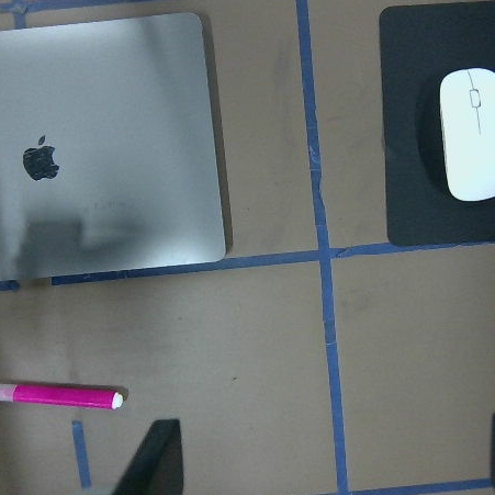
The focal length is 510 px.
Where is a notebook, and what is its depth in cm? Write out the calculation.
Position in the image: (83, 145)
Opposite edges: (62, 25), (85, 272)
Span in pixels = sqrt((85 - 62)^2 + (272 - 25)^2) = 248 px
Real span: about 21.3 cm
Depth = focal length * real span / span in pixels = 510 * 21.3 / 248 = 43.8 cm
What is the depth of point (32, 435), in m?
0.484
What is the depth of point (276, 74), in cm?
44.4
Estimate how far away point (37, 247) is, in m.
0.455
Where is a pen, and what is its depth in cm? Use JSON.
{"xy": [51, 397], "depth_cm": 47.0}
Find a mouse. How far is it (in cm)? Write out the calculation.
Position in the image: (475, 134)
Opposite edges: (471, 68), (483, 199)
Span in pixels = sqrt((483 - 471)^2 + (199 - 68)^2) = 132 px
Real span: about 11.1 cm
Depth = focal length * real span / span in pixels = 510 * 11.1 / 132 = 42.9 cm
